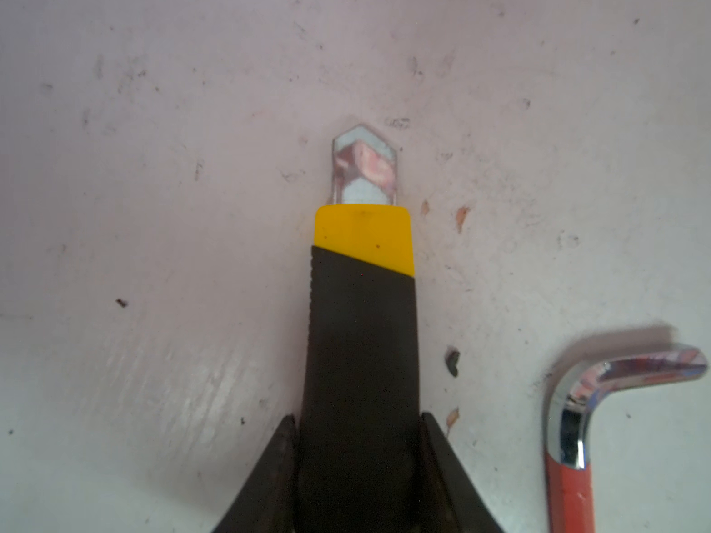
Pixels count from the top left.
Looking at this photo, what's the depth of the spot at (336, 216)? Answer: 8.8 cm.
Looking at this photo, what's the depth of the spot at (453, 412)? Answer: 10.2 cm.
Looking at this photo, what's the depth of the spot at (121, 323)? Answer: 9.1 cm.
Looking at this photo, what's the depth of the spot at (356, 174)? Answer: 9.4 cm.
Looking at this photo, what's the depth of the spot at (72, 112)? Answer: 8.9 cm.
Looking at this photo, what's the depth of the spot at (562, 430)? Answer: 9.8 cm.
